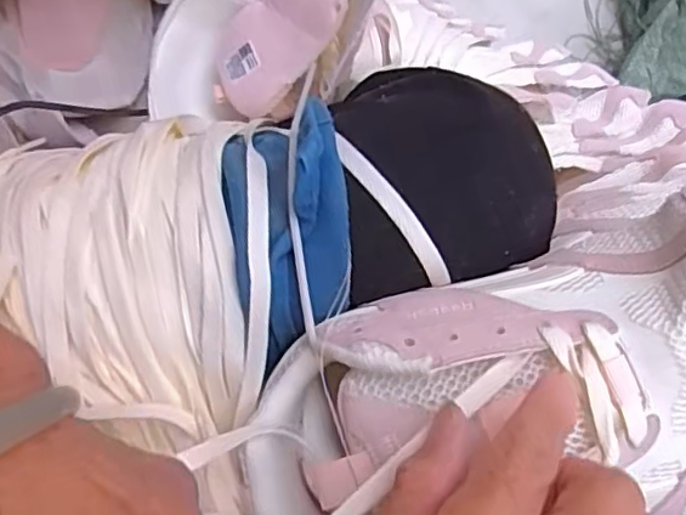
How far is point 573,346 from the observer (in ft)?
0.835

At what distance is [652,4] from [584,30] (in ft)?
0.258

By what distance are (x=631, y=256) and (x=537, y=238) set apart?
0.138ft

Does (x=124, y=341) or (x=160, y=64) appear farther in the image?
(x=160, y=64)

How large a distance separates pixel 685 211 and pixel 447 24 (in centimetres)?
35.6

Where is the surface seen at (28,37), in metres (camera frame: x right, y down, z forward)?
(-0.317, -0.228, 0.753)

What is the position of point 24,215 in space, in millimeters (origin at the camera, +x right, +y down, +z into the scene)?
(-136, -20, 329)

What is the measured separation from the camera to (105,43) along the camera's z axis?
76.8 centimetres

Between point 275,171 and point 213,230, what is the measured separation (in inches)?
1.38

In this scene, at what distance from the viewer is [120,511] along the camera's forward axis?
217 mm

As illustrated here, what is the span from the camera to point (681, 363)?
0.806 ft

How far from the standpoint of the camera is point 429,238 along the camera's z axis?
0.941ft

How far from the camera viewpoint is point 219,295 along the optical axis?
302 mm

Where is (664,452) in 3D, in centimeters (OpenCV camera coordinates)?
(12.2, 7.3, 26.0)

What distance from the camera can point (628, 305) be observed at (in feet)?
0.855

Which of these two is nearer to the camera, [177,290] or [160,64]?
[177,290]

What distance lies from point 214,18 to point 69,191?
222 mm

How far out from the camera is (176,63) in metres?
0.513

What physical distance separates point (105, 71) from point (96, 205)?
19.94 inches

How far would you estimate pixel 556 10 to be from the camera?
74.5 centimetres
